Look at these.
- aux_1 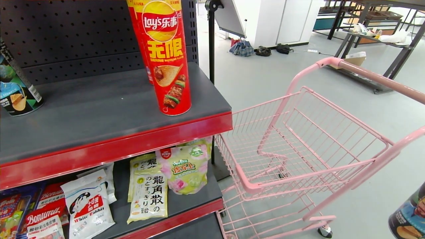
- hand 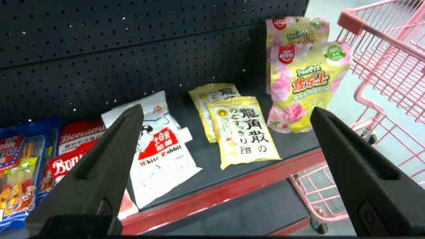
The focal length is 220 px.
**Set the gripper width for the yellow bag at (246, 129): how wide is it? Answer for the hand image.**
119 mm

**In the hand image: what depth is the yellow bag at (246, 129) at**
494 mm

